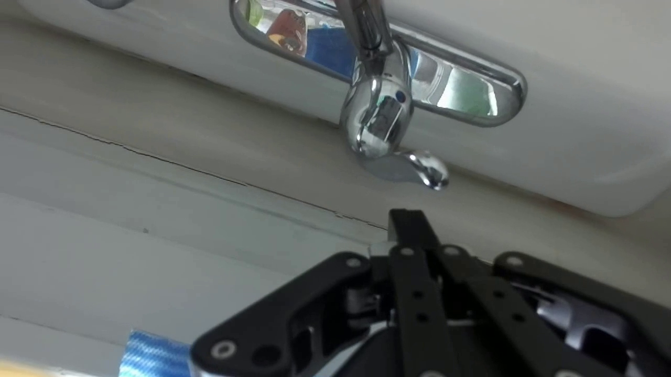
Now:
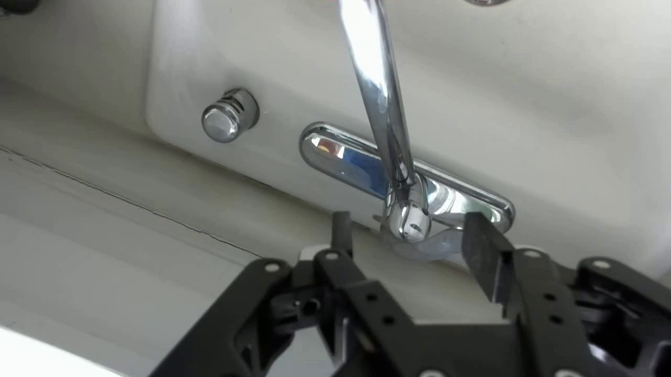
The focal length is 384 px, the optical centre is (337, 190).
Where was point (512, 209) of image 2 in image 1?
[524, 85]
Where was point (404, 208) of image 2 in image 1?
[375, 85]
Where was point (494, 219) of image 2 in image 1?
[495, 102]
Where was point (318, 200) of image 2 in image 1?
[269, 92]
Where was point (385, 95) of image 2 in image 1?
out of view
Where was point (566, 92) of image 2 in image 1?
out of view
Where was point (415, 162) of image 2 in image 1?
[392, 25]
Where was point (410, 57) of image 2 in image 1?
out of view
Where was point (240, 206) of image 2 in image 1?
[163, 106]
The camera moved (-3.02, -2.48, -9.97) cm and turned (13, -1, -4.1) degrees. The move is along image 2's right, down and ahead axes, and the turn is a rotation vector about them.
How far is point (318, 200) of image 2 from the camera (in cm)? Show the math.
Match in image 1: (269, 92)
Lens distortion: small
Without the rotation = (269, 92) rotated by (-13, 1, 4.1) degrees = (282, 177)
Parallax in x = 282 − 318 = -36 px
Pixels from centre = 282 − 337 = -55 px
Depth = (focal length × move right − pixels from centre × move ahead) / parallax = (384 × (-3.02) − (-55) × (-9.97)) / (-36) = (-1159.68 − 548.35) / (-36) = -1708.03 / (-36) = 47.4 cm
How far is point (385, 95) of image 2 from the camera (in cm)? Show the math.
Match in image 1: out of view, so can't triangulate
Depth ≈ 27.5 cm
